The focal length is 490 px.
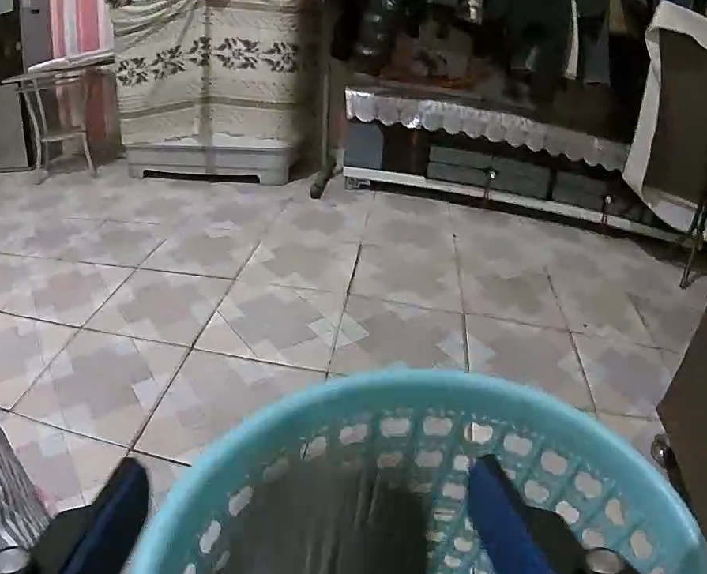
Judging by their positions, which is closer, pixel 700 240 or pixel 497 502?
pixel 497 502

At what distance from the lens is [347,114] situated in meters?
1.822

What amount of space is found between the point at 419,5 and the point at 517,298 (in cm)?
103.3

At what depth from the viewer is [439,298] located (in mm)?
1302

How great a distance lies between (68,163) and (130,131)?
0.634 meters

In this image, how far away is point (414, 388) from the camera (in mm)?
240

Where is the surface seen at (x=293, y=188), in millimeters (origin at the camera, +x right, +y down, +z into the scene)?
(-234, -398, 1922)

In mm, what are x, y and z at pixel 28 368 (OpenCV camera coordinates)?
(-720, 167, 904)

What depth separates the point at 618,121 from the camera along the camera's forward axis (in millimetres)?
1698

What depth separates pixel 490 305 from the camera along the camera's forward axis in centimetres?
129.1

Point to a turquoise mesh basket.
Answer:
(614,515)

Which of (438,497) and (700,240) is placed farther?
(700,240)

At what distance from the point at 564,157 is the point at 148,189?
1.687 meters

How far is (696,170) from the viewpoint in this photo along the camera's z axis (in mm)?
1461

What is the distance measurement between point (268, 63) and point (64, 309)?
1151mm

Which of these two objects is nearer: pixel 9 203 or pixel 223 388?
pixel 223 388

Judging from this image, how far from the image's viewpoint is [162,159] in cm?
191.1

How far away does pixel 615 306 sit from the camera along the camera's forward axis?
138.1cm
